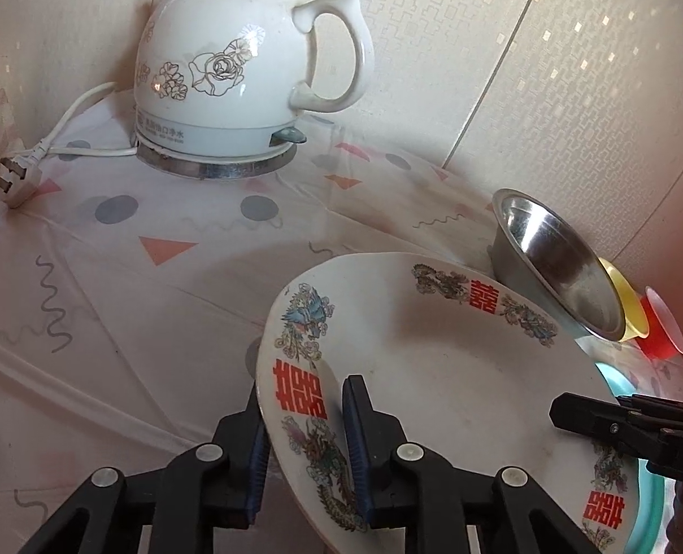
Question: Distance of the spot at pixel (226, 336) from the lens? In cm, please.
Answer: 16.7cm

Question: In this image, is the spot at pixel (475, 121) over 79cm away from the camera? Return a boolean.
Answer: False

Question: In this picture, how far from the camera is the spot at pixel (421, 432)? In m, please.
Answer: 0.145m

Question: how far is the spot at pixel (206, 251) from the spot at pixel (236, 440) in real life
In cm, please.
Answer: 14.2cm

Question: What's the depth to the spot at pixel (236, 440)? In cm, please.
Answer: 8.2cm

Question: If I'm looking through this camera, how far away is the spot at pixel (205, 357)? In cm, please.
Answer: 15.5cm

